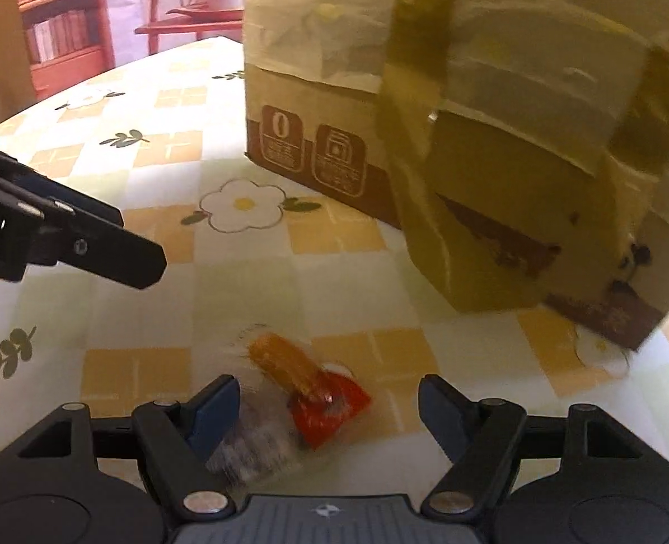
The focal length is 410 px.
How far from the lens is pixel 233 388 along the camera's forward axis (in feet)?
0.397

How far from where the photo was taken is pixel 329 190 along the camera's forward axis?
0.852 ft

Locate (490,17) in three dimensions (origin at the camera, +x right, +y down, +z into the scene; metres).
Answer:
(0.064, -0.104, 0.140)

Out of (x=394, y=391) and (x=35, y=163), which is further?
(x=35, y=163)

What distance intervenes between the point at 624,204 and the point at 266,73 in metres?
0.205

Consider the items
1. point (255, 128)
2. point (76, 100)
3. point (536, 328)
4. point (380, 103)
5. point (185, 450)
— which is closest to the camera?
point (185, 450)

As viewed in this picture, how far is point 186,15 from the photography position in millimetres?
823

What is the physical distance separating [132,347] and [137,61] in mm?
464

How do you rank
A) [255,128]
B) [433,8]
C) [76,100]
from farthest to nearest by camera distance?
[76,100]
[255,128]
[433,8]

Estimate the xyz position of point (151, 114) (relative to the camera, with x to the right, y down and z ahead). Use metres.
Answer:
(-0.168, -0.146, 0.341)

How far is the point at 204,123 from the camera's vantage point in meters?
0.327

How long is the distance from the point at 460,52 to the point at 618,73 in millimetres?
69

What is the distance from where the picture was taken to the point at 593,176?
6.00 inches

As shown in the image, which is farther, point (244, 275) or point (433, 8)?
point (244, 275)

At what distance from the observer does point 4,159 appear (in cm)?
13.6

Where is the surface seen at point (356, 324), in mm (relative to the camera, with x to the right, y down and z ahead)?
(11, 25, 200)

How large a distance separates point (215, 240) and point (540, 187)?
0.175 m

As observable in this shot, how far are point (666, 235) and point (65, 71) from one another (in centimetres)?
106.9

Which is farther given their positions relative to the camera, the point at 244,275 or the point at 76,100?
the point at 76,100

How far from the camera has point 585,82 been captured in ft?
0.435

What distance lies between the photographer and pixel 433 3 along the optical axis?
14.9cm

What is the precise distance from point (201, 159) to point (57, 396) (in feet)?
0.653

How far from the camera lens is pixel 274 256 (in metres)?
0.228
